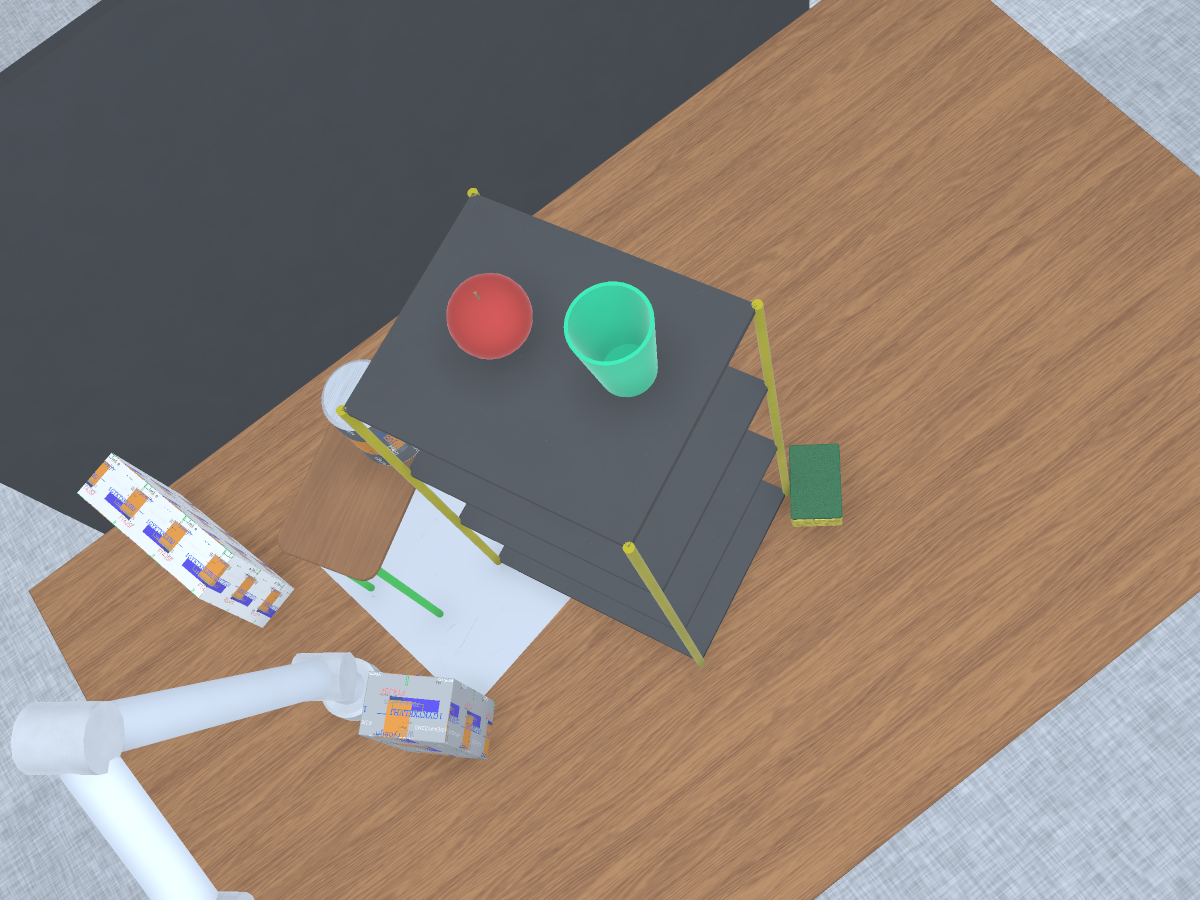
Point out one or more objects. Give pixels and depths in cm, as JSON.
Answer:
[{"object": "cup", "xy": [613, 336], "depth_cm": 98.0}, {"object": "sponge", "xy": [815, 485], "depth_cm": 140.4}]

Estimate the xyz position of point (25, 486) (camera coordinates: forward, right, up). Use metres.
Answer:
(1.820, -0.837, -0.053)

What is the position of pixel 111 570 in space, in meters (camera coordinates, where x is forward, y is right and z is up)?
(1.575, -0.616, -0.152)

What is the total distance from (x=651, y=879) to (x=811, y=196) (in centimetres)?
83.8

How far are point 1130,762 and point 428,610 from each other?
136.6 centimetres

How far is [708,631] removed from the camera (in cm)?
139.9

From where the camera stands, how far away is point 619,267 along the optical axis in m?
1.022

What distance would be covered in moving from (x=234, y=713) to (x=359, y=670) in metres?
0.315

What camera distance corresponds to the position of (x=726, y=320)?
0.988 meters

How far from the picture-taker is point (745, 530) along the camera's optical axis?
1430 millimetres

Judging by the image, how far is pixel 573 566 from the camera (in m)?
1.284

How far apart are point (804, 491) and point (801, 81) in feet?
1.878

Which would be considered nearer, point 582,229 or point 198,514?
point 198,514

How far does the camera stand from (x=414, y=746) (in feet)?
4.395

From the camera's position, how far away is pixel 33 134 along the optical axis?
137.7 centimetres

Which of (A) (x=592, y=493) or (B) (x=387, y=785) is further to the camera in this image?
(B) (x=387, y=785)

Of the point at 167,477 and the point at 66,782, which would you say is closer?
the point at 66,782

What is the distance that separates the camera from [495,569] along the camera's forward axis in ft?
4.854
